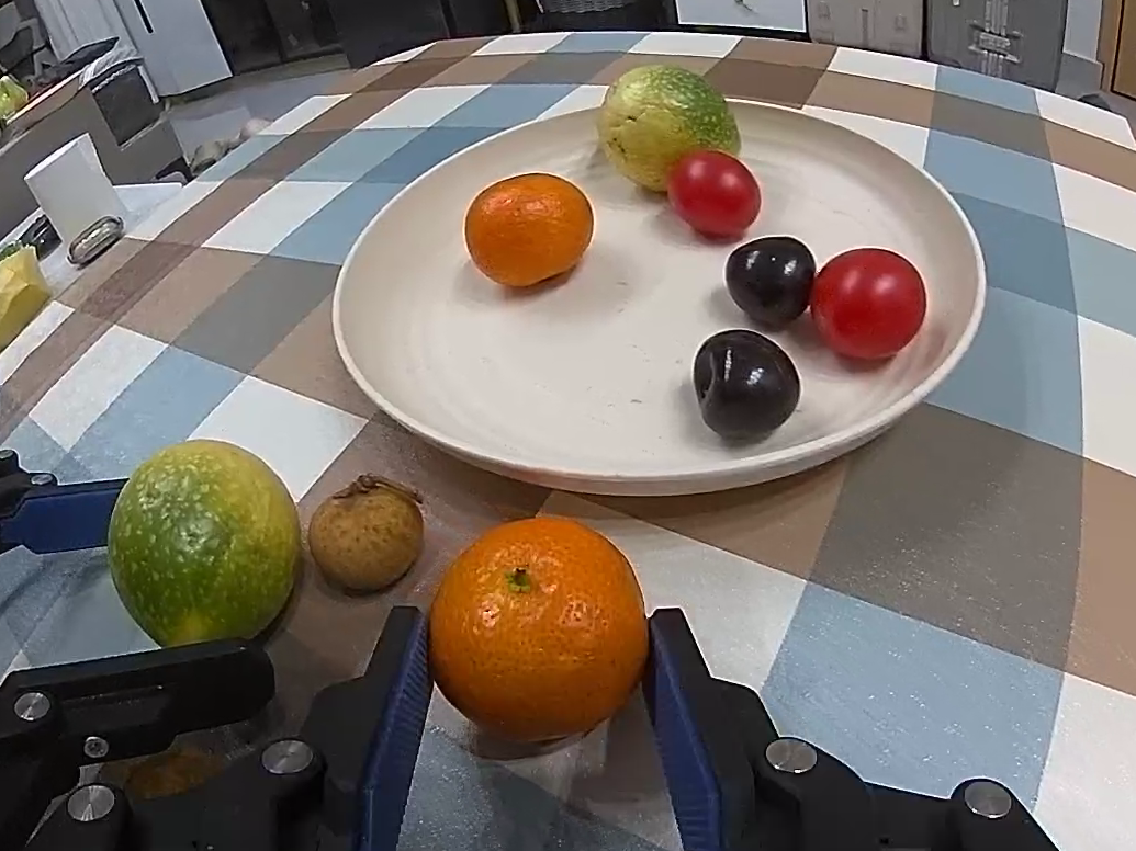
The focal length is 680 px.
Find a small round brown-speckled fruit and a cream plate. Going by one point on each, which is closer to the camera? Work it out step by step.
Small round brown-speckled fruit: at (367, 536), depth ~ 14.4 cm
Cream plate: at (561, 383), depth ~ 18.6 cm
Compare the depths: 14.4 < 18.6
Answer: small round brown-speckled fruit
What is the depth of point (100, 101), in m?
1.247
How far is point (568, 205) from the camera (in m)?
0.195
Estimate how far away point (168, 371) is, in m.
0.245
